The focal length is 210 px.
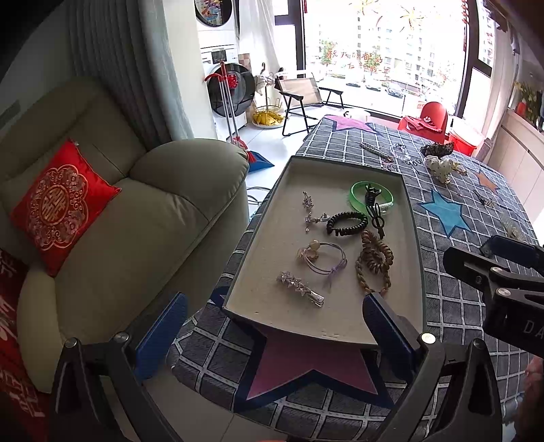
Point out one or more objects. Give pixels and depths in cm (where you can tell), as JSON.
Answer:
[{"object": "red cushion", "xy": [57, 200]}, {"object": "grey tray", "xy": [258, 238], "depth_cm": 26.3}, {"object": "sparkly clip", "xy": [301, 289], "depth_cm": 22.7}, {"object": "green armchair", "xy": [112, 217], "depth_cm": 47.5}]

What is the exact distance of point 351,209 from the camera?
0.31 m

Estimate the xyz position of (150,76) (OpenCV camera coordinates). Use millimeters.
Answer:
(-482, -607, 536)

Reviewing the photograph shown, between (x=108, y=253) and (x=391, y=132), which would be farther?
(x=391, y=132)

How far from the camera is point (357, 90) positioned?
5.487ft

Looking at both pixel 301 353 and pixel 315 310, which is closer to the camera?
pixel 301 353

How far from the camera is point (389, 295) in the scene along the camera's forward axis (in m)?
0.21

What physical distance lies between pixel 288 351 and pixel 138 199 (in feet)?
1.80

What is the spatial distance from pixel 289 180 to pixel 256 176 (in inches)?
40.95

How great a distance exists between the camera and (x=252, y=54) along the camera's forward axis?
148.6 centimetres

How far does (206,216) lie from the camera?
50.6 centimetres

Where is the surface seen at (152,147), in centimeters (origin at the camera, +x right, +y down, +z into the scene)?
(-57.5, -40.2, 81.4)

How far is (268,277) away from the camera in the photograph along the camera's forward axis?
0.24 meters

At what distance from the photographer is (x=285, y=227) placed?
292mm

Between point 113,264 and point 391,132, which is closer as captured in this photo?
point 113,264

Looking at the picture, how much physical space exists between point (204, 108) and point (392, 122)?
70.95 inches

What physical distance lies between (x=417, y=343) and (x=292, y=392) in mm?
152

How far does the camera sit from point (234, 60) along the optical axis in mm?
1345
